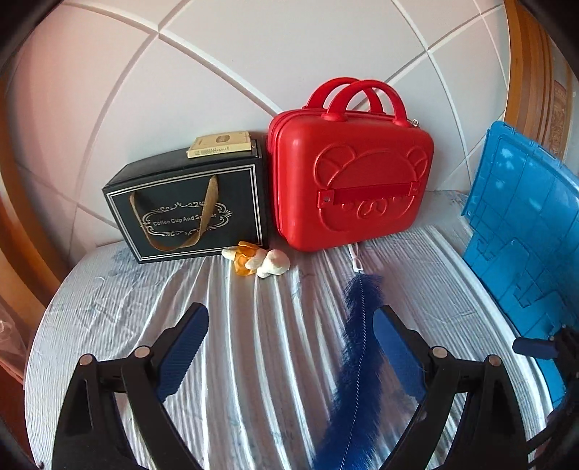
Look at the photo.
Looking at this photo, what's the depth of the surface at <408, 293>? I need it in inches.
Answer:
13.2
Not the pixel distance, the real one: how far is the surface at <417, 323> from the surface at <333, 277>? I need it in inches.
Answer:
6.4
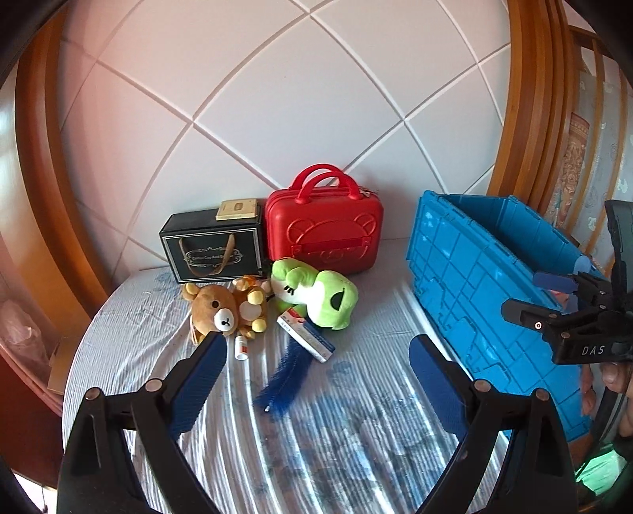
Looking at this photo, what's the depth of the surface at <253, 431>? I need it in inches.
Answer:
14.2
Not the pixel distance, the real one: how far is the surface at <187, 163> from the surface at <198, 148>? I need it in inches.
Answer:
2.0
